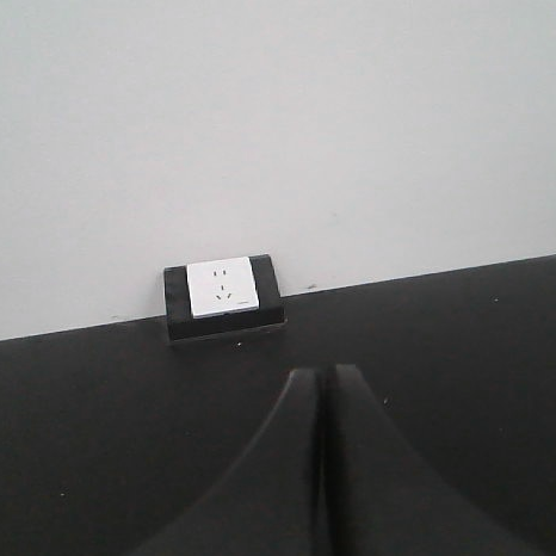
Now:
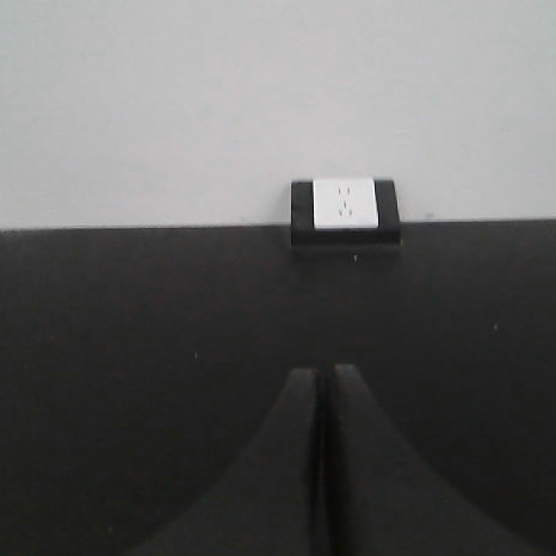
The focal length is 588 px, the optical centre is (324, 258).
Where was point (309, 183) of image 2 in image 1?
[183, 268]
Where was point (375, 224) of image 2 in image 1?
[255, 304]
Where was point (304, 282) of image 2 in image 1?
[185, 379]
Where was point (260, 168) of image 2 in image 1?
[127, 261]
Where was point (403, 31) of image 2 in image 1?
[258, 112]
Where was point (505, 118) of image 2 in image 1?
[368, 185]
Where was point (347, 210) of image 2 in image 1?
[225, 293]
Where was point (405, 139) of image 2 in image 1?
[275, 214]
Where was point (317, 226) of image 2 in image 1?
[196, 314]
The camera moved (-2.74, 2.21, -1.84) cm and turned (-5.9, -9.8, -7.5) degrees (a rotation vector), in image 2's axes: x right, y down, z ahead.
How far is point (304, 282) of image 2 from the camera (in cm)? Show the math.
Same point in image 1: (185, 379)
Lens distortion: small
Corrected for the turn = (185, 379) rotated by (5.9, 9.8, 7.5) degrees = (279, 303)
Shift in x = 279 − 304 = -25 px
Pixels from centre = 279 − 324 = -45 px
Depth = (focal length × move right − pixels from centre × move ahead) ÷ shift = (588 × (-2.74) − (-45) × (-1.84)) ÷ (-25) = (-1611.12 − 82.8) ÷ (-25) = -1693.92 ÷ (-25) = 67.8 cm
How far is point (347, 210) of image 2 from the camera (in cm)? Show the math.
Same point in image 1: (225, 293)
Lens distortion: small
Corrected for the turn = (225, 293) rotated by (5.9, 9.8, 7.5) degrees = (327, 226)
Shift in x = 327 − 347 = -20 px
Pixels from centre = 327 − 324 = 3 px
Depth = (focal length × move right − pixels from centre × move ahead) ÷ shift = (588 × (-2.74) − 3 × (-1.84)) ÷ (-20) = (-1611.12 − (-5.52)) ÷ (-20) = -1605.6 ÷ (-20) = 80.3 cm
